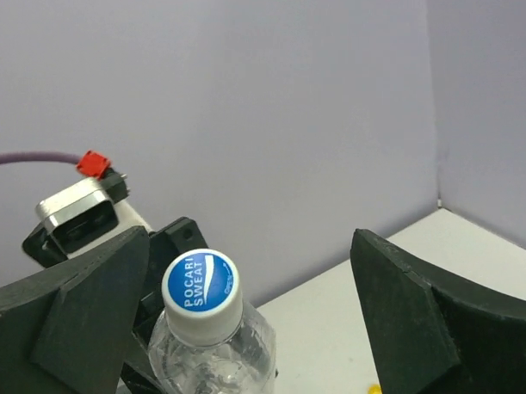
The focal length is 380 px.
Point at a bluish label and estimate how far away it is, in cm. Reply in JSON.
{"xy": [201, 273], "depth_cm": 14.5}
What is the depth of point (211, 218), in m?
0.744
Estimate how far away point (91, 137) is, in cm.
60.5
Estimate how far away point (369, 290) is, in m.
0.125
